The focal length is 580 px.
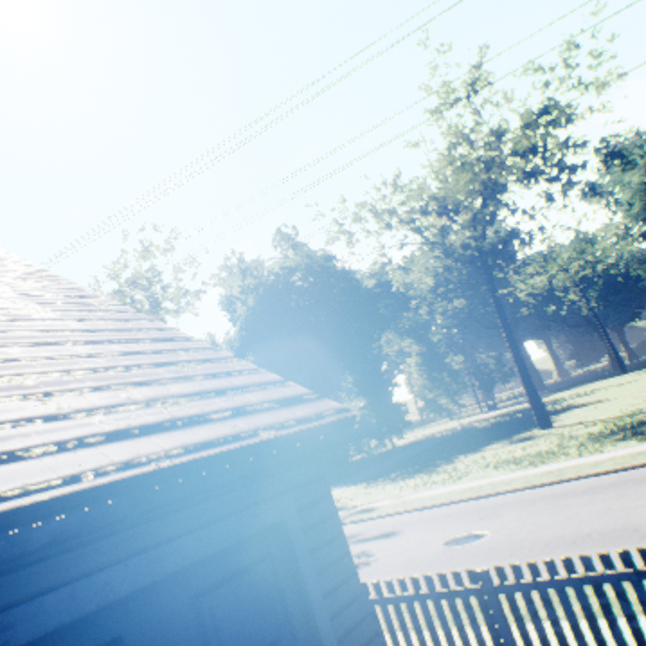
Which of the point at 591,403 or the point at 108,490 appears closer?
the point at 108,490

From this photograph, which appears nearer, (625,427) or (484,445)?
(625,427)

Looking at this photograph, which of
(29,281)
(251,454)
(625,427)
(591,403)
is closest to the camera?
(251,454)

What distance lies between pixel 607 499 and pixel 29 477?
1524cm

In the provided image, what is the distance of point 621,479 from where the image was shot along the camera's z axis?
672 inches

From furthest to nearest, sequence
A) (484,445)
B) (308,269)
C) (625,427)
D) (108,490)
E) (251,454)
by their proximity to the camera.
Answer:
(308,269) > (484,445) > (625,427) > (251,454) > (108,490)

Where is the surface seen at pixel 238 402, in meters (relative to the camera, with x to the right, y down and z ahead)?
(-0.77, 0.69, 4.96)

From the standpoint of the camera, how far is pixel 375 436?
2589 inches

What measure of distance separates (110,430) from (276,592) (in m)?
1.77

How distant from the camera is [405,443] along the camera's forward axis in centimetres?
6513

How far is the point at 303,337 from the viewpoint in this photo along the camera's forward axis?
59.8 metres

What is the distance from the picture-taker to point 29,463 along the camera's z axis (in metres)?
2.96

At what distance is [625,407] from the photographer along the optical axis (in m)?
35.5

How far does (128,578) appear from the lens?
10.6 feet

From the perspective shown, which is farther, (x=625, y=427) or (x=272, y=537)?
(x=625, y=427)

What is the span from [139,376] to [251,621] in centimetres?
210

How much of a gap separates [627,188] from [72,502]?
84.3m

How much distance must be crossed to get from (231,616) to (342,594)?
1.31m

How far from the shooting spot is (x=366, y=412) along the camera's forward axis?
6553 centimetres

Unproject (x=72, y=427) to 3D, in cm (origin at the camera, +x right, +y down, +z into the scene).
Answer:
(-163, 68, 353)

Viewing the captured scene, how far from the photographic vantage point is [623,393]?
46.1 meters

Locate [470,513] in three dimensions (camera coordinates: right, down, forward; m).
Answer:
(4.14, 5.60, 18.03)

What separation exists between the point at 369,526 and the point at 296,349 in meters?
37.7
